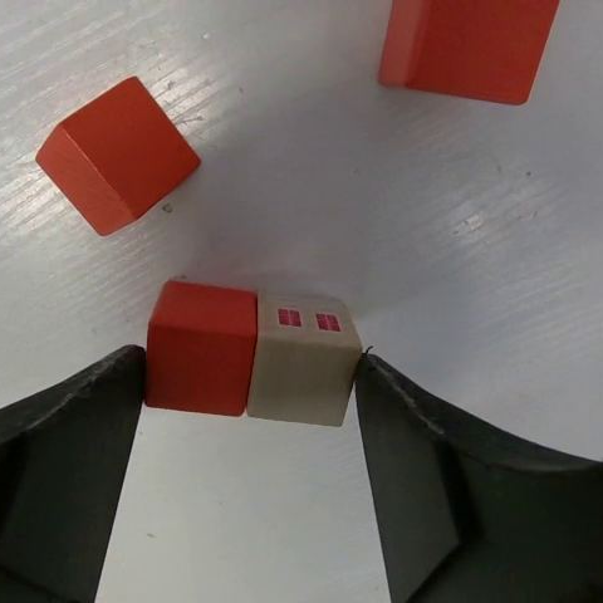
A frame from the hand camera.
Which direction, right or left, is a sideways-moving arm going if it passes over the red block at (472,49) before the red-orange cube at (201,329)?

Left

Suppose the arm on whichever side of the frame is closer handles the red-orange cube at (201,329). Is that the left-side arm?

Yes

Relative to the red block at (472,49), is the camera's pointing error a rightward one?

No

